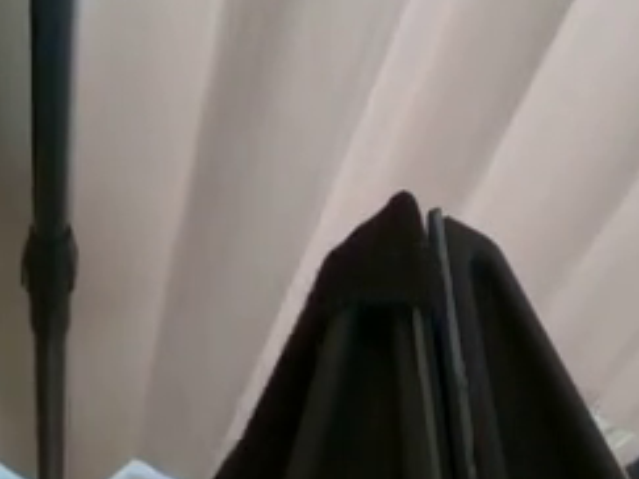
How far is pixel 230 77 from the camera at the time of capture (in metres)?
0.774

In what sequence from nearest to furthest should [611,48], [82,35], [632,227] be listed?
[82,35], [611,48], [632,227]

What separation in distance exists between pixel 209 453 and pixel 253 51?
66.9 cm

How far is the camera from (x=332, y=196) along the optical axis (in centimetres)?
81.8

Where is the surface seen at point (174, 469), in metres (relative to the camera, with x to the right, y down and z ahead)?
(-0.214, 0.348, 1.295)

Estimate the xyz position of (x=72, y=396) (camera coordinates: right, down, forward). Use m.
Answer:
(-0.291, 0.187, 1.031)

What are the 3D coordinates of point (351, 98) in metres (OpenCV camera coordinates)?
(0.029, -0.118, 0.734)

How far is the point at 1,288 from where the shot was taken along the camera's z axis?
0.928 m

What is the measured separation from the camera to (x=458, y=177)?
0.860 metres

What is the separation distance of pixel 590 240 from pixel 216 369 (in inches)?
18.90

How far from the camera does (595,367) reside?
1228 mm

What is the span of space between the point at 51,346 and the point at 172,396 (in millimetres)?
590

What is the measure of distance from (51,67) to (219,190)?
45.3 cm

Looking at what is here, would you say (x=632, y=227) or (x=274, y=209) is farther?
(x=632, y=227)

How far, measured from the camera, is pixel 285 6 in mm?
702

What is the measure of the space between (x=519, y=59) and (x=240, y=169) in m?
0.281

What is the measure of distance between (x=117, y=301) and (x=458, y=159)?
41.1 cm

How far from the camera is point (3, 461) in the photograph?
1.248 meters

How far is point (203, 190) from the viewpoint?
0.884 metres

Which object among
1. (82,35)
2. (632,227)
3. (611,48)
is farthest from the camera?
(632,227)

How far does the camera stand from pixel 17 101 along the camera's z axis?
0.726 metres

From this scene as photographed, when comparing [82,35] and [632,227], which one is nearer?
[82,35]
